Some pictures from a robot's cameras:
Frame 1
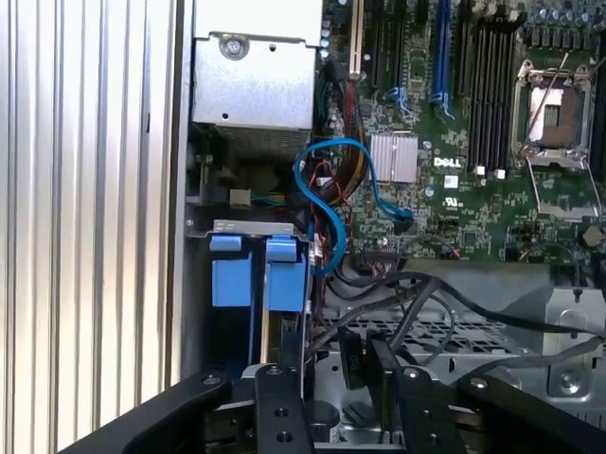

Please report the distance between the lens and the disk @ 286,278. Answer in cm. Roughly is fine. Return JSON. {"answer_cm": 20}
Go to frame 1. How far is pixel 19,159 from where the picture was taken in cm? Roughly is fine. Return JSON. {"answer_cm": 34}
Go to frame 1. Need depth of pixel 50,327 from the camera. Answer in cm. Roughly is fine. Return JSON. {"answer_cm": 35}
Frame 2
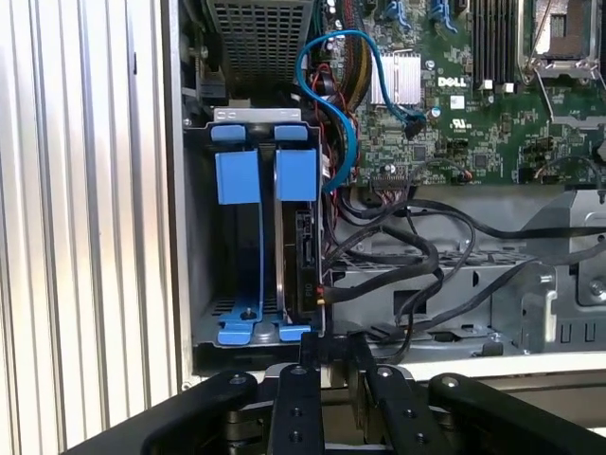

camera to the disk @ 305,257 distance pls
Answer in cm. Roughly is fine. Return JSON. {"answer_cm": 20}
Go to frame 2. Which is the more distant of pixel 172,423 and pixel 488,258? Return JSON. {"answer": "pixel 488,258"}
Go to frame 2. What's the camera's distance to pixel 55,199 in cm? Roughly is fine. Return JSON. {"answer_cm": 33}
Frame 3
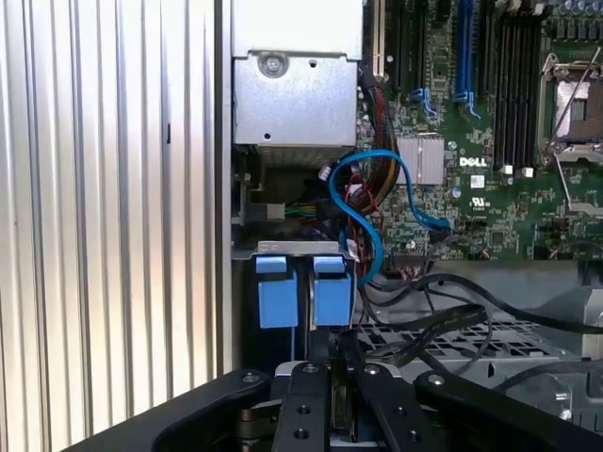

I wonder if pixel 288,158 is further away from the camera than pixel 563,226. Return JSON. {"answer": false}
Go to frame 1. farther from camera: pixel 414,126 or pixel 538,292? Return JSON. {"answer": "pixel 414,126"}
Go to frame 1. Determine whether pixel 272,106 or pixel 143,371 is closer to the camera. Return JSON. {"answer": "pixel 272,106"}
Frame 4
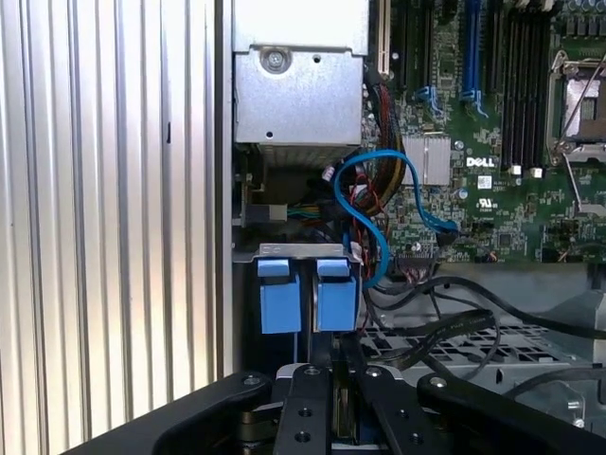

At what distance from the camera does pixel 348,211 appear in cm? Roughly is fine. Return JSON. {"answer_cm": 23}
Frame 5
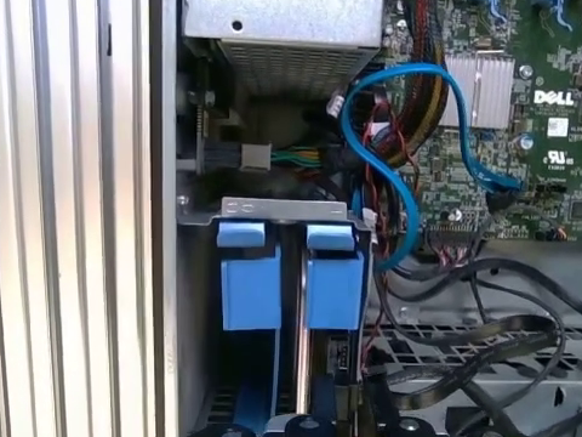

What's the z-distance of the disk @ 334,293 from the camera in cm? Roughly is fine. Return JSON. {"answer_cm": 17}
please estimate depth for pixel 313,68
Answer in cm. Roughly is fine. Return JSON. {"answer_cm": 19}
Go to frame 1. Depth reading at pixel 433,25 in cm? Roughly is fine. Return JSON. {"answer_cm": 34}
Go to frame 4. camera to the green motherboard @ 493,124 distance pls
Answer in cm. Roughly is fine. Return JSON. {"answer_cm": 34}
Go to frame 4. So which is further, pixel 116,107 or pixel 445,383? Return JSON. {"answer": "pixel 116,107"}
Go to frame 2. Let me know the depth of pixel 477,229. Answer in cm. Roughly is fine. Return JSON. {"answer_cm": 35}
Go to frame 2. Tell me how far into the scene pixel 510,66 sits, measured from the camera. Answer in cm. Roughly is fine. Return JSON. {"answer_cm": 34}
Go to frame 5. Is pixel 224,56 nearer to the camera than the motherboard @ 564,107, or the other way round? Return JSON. {"answer": "pixel 224,56"}
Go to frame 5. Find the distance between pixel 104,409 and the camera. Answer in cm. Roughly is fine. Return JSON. {"answer_cm": 34}
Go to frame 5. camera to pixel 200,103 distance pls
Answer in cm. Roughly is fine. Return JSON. {"answer_cm": 18}
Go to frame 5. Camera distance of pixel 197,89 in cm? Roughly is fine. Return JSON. {"answer_cm": 18}
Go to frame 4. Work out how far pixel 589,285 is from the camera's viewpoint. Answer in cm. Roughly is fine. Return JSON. {"answer_cm": 37}
